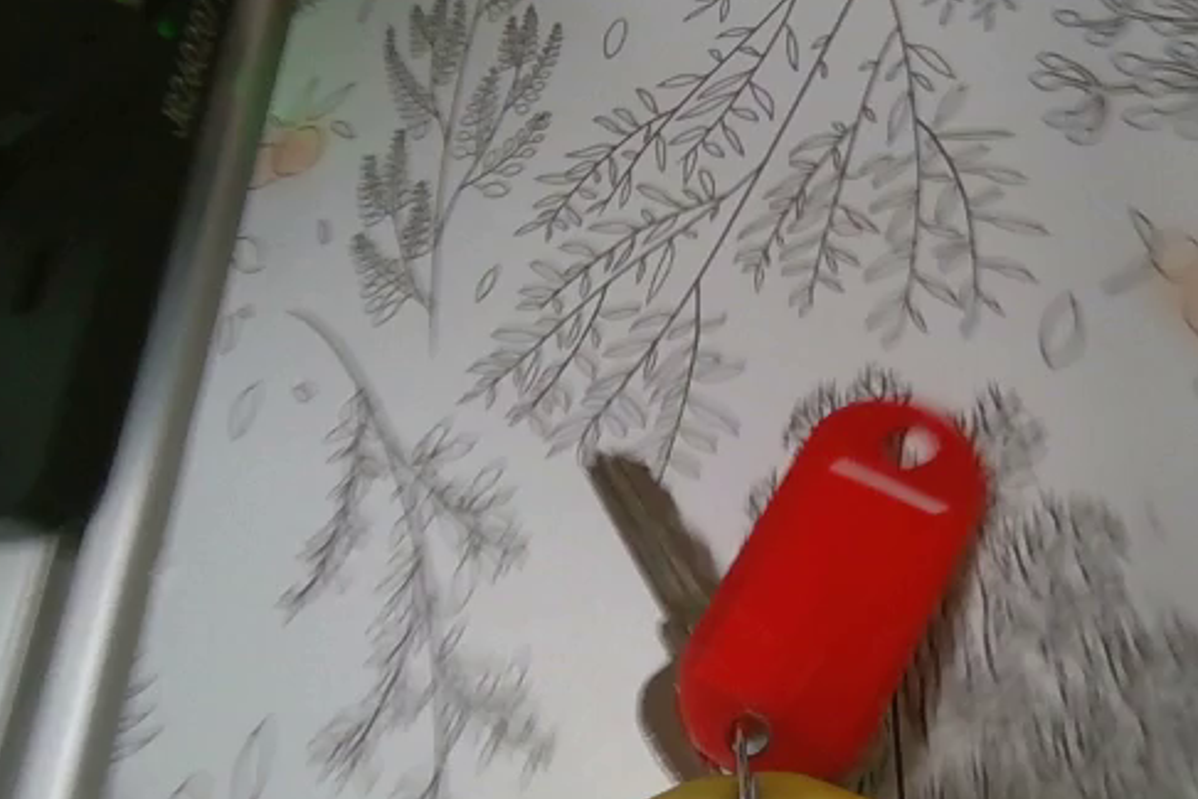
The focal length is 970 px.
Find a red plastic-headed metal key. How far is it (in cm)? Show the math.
Location: (834, 580)
Opposite edges: (763, 724), (922, 406)
Size in pixels = √((922 - 763)² + (724 - 406)²) = 356 px
True size ≈ 4.1 cm
Depth = focal length · true size / size in pixels = 970 · 4.1 / 356 = 11.2 cm
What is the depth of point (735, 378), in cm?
12.9
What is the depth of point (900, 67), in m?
0.139
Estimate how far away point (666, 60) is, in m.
0.153
